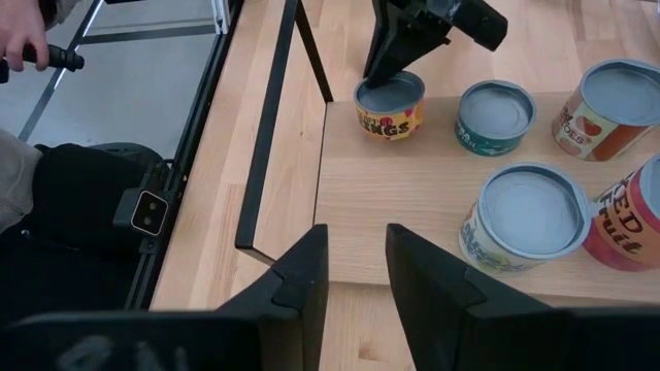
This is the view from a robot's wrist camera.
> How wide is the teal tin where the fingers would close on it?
62 mm
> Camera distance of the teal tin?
306 mm
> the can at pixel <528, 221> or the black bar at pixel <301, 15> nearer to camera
the can
